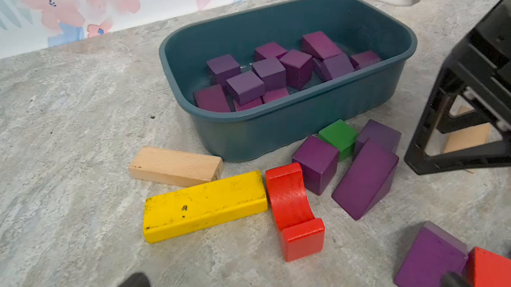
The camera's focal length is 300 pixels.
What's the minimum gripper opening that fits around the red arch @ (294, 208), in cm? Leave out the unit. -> 2.8
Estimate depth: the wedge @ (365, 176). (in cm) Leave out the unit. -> 23.4
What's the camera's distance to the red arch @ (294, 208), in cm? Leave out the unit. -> 22.5
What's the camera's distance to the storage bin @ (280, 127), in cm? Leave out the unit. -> 25.7
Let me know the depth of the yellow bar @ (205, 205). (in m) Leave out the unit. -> 0.224
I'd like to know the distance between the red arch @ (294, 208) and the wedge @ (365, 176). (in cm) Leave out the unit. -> 6.0
